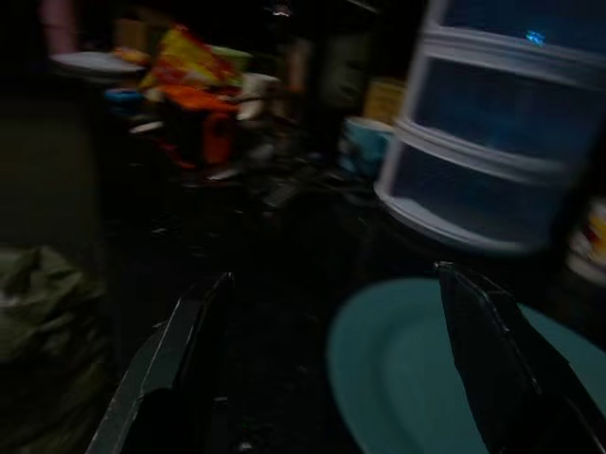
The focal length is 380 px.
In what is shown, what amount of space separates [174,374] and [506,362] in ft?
0.21

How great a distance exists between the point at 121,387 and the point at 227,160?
56.5cm

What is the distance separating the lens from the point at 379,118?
0.76 metres

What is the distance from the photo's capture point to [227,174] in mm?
568

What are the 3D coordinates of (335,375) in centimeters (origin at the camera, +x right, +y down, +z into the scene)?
(2.0, 9.2, 22.7)

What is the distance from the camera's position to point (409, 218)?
1.705 ft

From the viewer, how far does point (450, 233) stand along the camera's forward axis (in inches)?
19.07

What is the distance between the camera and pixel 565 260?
19.88 inches

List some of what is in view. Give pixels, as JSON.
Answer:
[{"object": "teal plate", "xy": [417, 379]}]

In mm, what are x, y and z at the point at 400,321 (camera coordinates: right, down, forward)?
(73, 74, 283)

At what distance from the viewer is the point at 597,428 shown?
6.0cm

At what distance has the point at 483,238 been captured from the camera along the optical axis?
47.7 cm

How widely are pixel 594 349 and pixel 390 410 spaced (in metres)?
0.20

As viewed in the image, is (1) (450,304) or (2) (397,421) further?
(2) (397,421)

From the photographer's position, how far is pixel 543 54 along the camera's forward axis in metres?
0.40

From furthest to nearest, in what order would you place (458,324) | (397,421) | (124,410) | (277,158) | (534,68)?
1. (277,158)
2. (534,68)
3. (397,421)
4. (458,324)
5. (124,410)

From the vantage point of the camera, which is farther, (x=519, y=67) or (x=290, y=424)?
(x=519, y=67)

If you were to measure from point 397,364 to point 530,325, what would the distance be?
18.8cm
